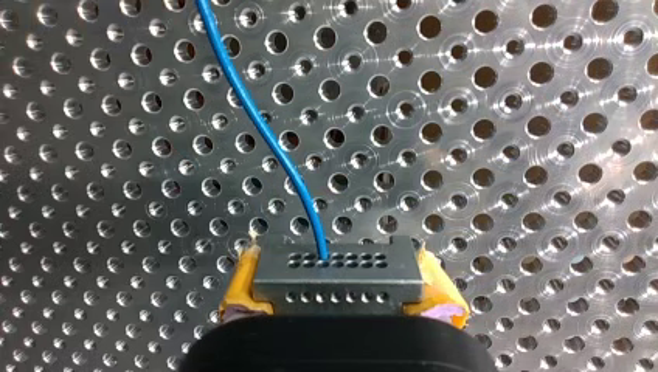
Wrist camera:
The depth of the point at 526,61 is 0.175 meters.
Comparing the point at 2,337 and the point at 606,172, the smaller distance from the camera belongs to the point at 606,172.
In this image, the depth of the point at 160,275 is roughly 0.238 meters.
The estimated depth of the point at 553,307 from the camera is 0.207 meters.
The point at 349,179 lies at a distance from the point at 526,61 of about 0.082 meters.
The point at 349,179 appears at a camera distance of 0.203 meters.
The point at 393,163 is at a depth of 0.197 meters.
